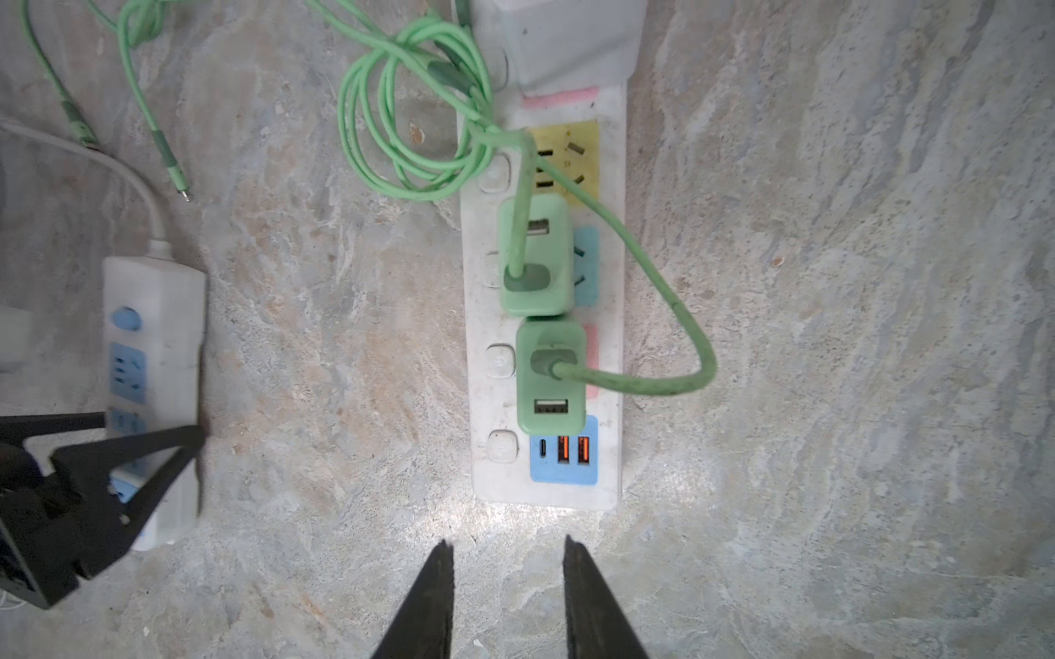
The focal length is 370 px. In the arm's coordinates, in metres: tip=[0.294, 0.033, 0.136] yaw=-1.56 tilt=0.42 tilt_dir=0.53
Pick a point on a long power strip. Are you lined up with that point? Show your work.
Long power strip: pixel (548, 494)
Going straight down, the gripper lands at: (555, 435)
Gap right in the image ≈ -0.003 m
Gap up in the image ≈ -0.031 m
Image right, in the arm's axes = (cos(yaw), sin(yaw)) = (cos(-1.56), sin(-1.56)) = (0.011, -1.000)
Image up, in the arm's axes = (-sin(yaw), cos(yaw)) = (1.000, 0.011)
Move = gap right · image right + gap up · image up = -0.003 · (0.011, -1.000) + (-0.031) · (1.000, 0.011) = (-0.031, 0.003) m
New position = tip + move = (0.294, 0.033) + (-0.031, 0.003) = (0.263, 0.036) m
Distance to move = √((-0.031)² + 0.003²) = 0.031 m
Lined up (within 0.02 m)? 0.031 ≥ 0.02, so no
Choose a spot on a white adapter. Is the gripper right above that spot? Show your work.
White adapter: pixel (559, 39)
Going straight down, the gripper lands at: (555, 435)
Gap right in the image ≈ 0.004 m
Gap up in the image ≈ 0.151 m
Image right, in the arm's axes = (cos(yaw), sin(yaw)) = (cos(-1.56), sin(-1.56)) = (0.011, -1.000)
Image up, in the arm's axes = (-sin(yaw), cos(yaw)) = (1.000, 0.011)
Move = gap right · image right + gap up · image up = 0.004 · (0.011, -1.000) + 0.151 · (1.000, 0.011) = (0.151, -0.002) m
New position = tip + move = (0.294, 0.033) + (0.151, -0.002) = (0.445, 0.031) m
Distance to move = √(0.151² + (-0.002)²) = 0.151 m
Lined up (within 0.02 m)? 0.151 ≥ 0.02, so no
